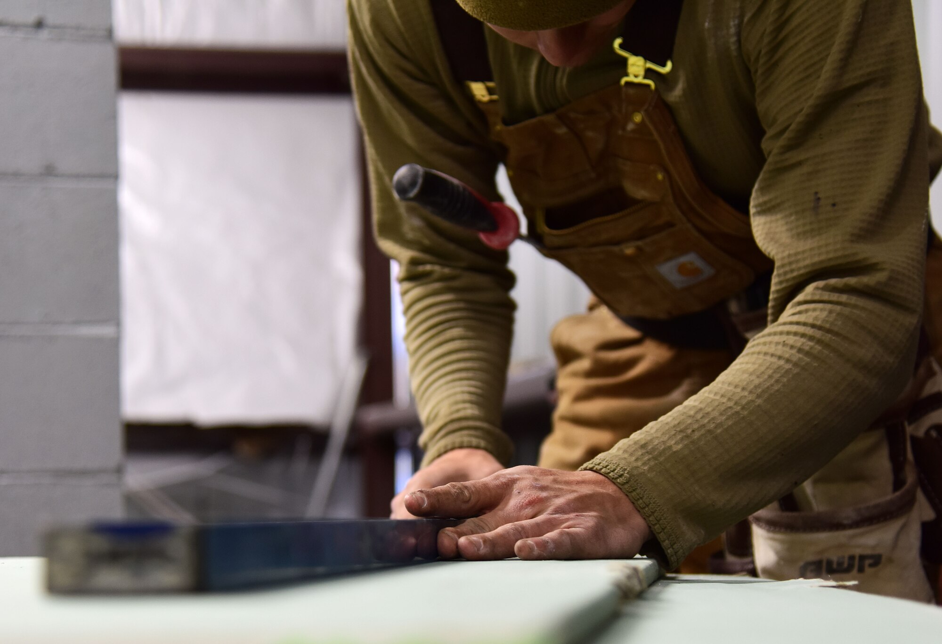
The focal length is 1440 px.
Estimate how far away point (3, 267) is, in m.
1.846
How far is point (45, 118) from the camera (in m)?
1.876
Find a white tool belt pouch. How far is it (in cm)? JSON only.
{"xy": [851, 522], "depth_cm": 137.2}
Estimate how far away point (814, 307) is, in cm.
117.1
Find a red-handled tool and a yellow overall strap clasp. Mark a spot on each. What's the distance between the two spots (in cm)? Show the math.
Red-handled tool: pixel (458, 204), depth: about 137.6 cm
Yellow overall strap clasp: pixel (639, 67), depth: about 129.9 cm
Offset across the image: about 20.2 cm
Depth offset = 137.6 - 129.9 = 7.7 cm
Distance = sqrt(offset across the image^2 + depth offset^2) = sqrt(20.2^2 + 7.7^2) = 21.6 cm
